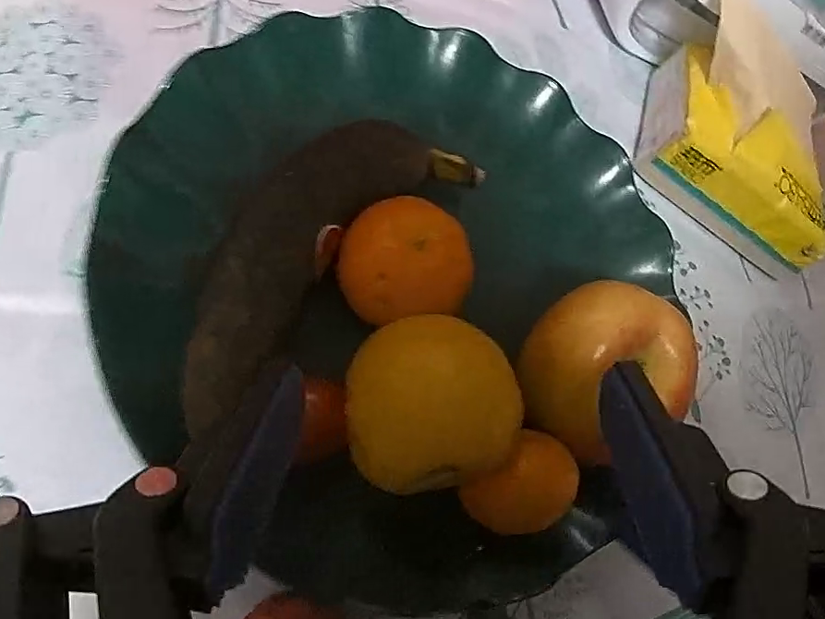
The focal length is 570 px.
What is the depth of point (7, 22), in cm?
19.0
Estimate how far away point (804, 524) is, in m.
0.062
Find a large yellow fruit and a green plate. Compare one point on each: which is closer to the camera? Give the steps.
Large yellow fruit: pixel (435, 411), depth ≈ 14.7 cm
Green plate: pixel (558, 215), depth ≈ 26.3 cm
Depths: 14.7 < 26.3
Answer: large yellow fruit
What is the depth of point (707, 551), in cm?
6.3
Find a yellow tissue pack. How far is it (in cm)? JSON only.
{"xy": [743, 174], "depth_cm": 28.6}
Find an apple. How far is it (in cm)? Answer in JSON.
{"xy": [604, 324], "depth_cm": 17.9}
